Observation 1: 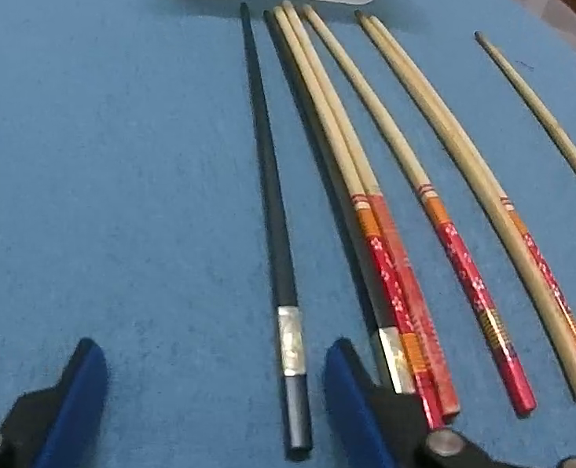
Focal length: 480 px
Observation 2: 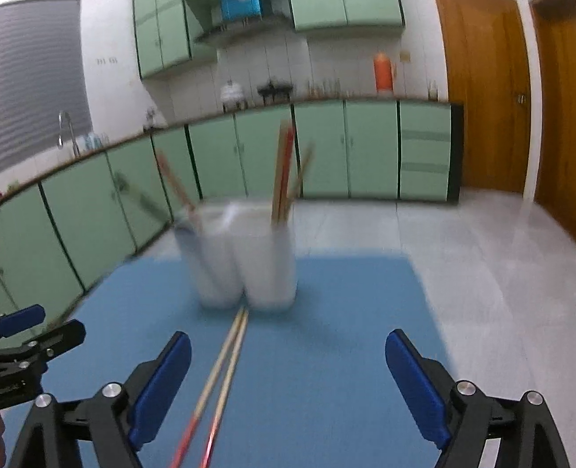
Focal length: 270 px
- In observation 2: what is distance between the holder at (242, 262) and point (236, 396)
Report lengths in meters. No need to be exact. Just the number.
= 0.16
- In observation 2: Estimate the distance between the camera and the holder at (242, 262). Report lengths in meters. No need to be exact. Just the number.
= 0.33
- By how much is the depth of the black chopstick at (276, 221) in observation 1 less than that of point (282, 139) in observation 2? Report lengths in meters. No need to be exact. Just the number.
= 0.07
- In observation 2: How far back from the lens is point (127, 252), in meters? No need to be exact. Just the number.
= 1.57
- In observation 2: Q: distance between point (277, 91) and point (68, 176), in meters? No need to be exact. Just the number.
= 1.64
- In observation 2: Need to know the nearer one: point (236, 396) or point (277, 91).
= point (236, 396)
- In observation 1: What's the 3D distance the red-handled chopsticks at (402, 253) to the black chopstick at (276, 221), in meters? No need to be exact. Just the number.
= 0.04
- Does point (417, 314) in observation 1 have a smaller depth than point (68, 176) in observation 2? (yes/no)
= yes
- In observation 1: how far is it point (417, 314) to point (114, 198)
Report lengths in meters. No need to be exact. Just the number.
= 0.10
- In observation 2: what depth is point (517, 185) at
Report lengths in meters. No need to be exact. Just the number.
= 1.96
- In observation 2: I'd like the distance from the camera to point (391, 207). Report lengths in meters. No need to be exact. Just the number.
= 1.88
